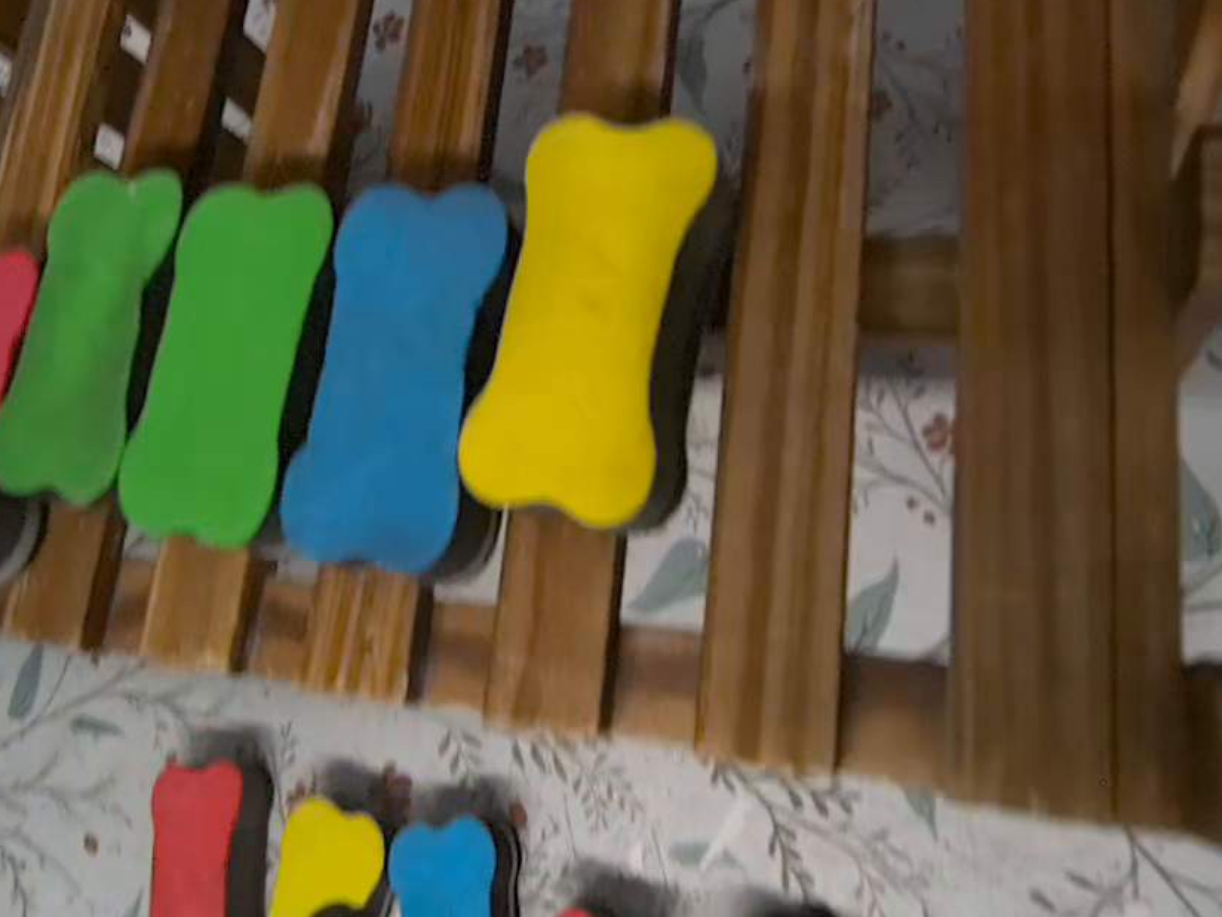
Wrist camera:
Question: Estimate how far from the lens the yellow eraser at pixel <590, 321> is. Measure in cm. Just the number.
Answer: 17.9

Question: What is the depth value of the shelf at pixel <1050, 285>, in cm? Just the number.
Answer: 17.3

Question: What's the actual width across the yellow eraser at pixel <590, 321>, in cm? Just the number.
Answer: 3.6

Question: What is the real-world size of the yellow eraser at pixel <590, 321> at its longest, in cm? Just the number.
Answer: 6.9

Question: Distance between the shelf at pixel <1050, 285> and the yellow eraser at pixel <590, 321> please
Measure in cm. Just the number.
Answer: 8.0

